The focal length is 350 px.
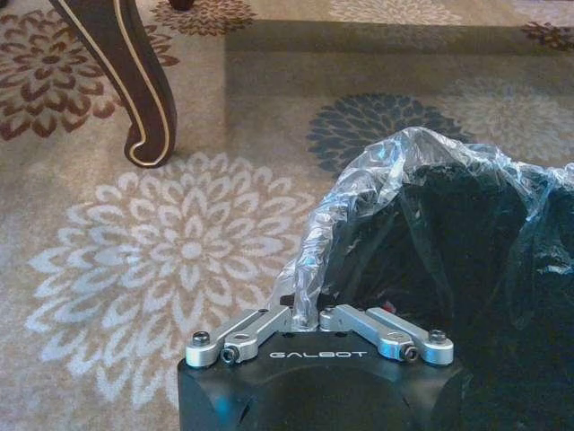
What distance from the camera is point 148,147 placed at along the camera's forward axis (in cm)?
62.9

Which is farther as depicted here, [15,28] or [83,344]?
[15,28]

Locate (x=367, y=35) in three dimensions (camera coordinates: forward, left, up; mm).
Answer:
(1076, -243, 564)

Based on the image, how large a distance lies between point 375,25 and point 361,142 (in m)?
0.600

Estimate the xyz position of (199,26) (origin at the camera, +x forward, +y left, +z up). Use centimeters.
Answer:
(103.2, 25.9, 56.8)

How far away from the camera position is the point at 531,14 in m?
1.273

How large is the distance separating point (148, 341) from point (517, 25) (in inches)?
58.26

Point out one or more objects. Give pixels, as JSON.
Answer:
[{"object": "trash bin", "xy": [448, 260]}, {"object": "clear liner bag", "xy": [359, 189]}]

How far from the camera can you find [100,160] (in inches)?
26.17

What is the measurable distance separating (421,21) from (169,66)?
2.774 ft

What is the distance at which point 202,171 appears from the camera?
2.187 ft

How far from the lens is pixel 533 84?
0.963 m

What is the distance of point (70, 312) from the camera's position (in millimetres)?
482

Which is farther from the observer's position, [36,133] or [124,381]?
[36,133]

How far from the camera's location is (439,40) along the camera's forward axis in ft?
3.574

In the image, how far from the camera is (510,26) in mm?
1197

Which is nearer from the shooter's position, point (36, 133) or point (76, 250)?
point (76, 250)

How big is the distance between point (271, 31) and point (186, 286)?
844 mm
